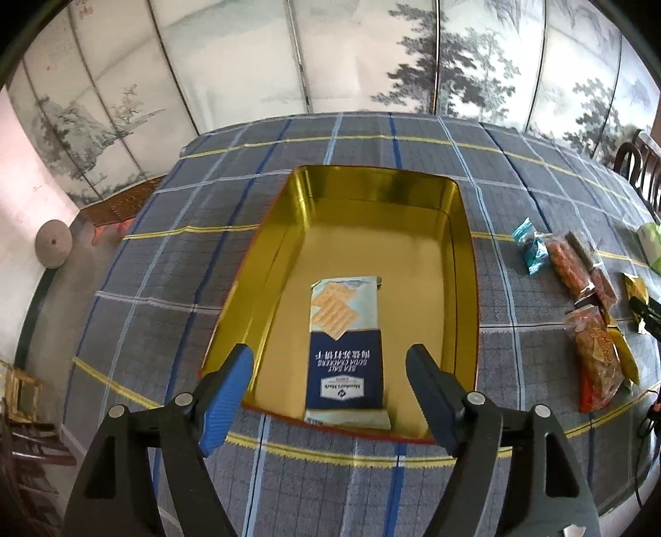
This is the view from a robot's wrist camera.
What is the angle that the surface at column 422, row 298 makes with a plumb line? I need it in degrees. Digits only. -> 89
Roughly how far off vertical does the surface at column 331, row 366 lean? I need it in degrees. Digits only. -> 87
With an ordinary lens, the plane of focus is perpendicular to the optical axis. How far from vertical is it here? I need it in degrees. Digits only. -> 55
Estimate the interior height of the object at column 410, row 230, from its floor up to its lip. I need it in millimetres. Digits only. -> 45
